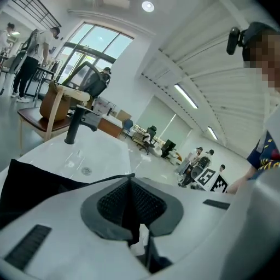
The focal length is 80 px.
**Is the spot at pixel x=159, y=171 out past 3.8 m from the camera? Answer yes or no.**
No.

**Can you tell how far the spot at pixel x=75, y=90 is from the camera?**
From the lens, the spot at pixel x=75, y=90 is about 0.33 m away.

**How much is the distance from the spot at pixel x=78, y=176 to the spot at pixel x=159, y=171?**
Measured in 3D, the distance from the spot at pixel x=78, y=176 to the spot at pixel x=159, y=171 is 3.01 m.

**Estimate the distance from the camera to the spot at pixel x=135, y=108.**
Measured from the camera, the spot at pixel x=135, y=108 is 3.79 m away.

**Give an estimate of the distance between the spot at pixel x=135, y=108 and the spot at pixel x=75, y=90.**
A string stretched from the spot at pixel x=135, y=108 to the spot at pixel x=75, y=90 would measure 3.69 m.

